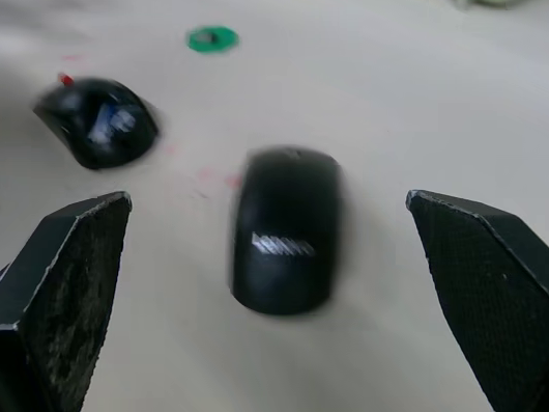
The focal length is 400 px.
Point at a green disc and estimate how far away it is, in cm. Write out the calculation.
Location: (210, 38)
Endpoints: (188, 39), (237, 39)
Span in pixels = 237 - 188 = 49 px
Real span: about 4.8 cm
Depth = focal length * real span / span in pixels = 400 * 4.8 / 49 = 39.2 cm
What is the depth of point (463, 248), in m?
0.078
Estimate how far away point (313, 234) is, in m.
0.189
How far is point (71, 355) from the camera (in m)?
0.066
